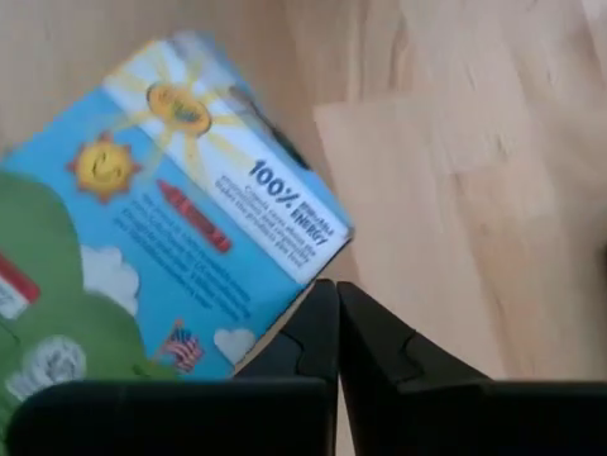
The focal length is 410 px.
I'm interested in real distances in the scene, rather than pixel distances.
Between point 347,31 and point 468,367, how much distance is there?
0.126 meters

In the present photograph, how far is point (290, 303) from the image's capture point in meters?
0.104

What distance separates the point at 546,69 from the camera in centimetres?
17.2

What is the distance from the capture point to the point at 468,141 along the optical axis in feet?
0.514

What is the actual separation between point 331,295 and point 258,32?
95 millimetres

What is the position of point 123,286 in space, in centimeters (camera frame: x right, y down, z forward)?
(-4.2, 1.4, 9.3)

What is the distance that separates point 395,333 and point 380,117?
0.310ft

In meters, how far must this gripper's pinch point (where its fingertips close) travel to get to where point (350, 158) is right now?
0.055

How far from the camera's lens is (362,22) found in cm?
15.0

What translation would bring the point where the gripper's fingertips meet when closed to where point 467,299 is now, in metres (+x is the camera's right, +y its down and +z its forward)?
(0.050, 0.006, 0.039)

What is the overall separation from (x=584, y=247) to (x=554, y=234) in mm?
16

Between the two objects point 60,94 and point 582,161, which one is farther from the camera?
point 582,161

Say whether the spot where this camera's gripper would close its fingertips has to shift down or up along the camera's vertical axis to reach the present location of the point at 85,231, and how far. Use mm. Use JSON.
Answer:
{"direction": "up", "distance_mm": 19}

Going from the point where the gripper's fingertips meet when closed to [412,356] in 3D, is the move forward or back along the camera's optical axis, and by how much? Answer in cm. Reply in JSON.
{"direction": "back", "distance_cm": 4.4}

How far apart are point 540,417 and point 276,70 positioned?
0.128 metres

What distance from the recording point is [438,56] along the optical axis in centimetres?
15.7

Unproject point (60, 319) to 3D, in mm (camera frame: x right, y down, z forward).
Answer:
(-54, 20, 90)

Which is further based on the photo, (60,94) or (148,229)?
(60,94)

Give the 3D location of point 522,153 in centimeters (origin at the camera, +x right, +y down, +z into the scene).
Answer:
(8.7, -2.9, 16.3)

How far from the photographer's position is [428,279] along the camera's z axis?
0.476 feet

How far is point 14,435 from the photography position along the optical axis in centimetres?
3.5

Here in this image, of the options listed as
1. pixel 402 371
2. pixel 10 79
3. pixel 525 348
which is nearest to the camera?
pixel 402 371

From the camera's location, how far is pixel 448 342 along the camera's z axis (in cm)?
14.5

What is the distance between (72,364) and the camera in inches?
3.51

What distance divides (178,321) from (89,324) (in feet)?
0.064

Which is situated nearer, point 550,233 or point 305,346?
point 305,346

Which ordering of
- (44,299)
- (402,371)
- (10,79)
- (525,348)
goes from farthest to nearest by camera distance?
(525,348), (10,79), (44,299), (402,371)
